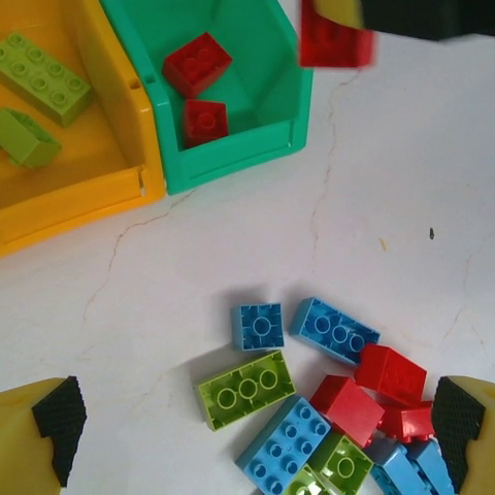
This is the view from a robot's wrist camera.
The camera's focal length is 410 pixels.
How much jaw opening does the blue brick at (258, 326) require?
3.6 cm, roughly.
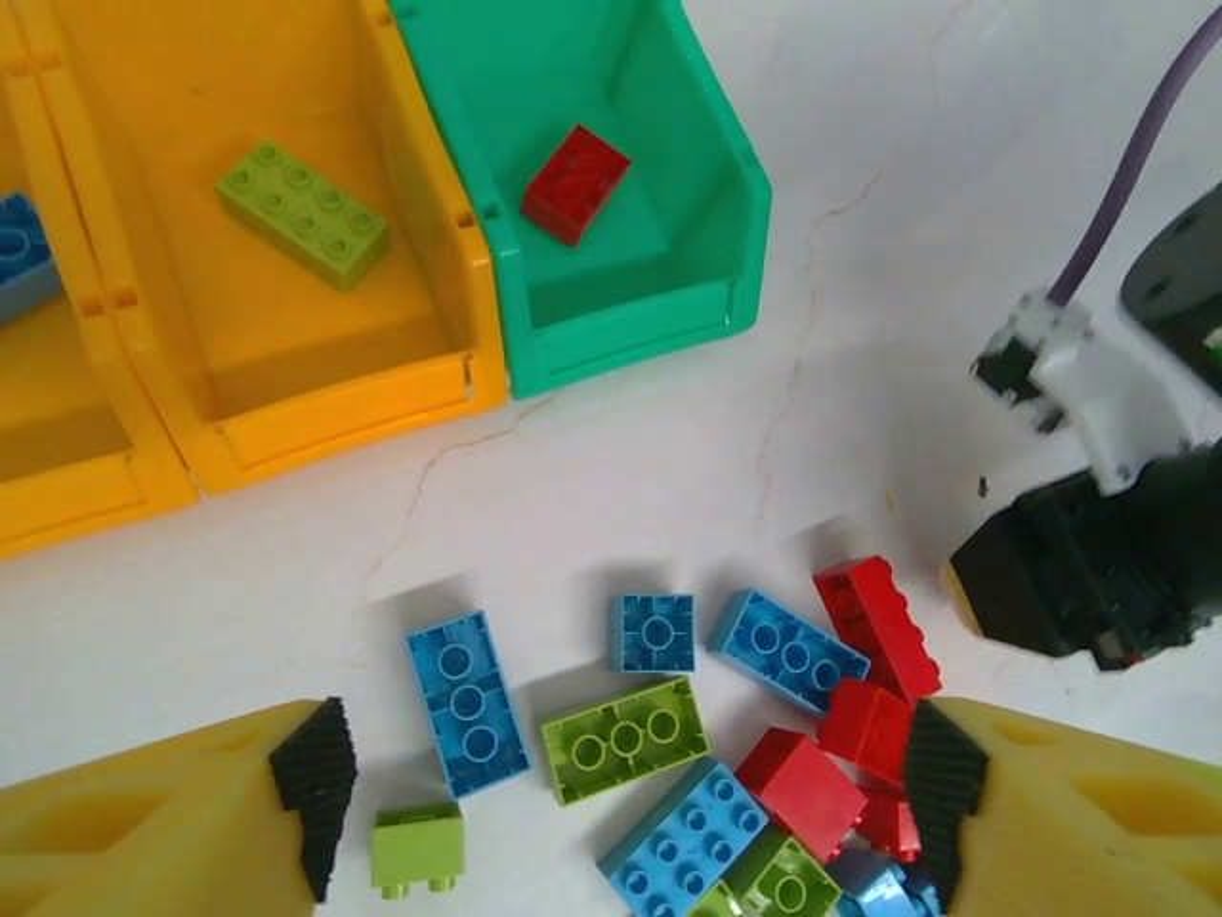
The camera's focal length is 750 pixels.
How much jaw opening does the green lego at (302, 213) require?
3.3 cm, roughly.
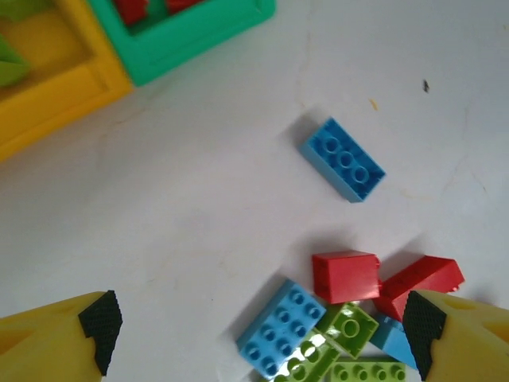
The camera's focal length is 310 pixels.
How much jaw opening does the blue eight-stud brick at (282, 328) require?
3.5 cm, roughly.
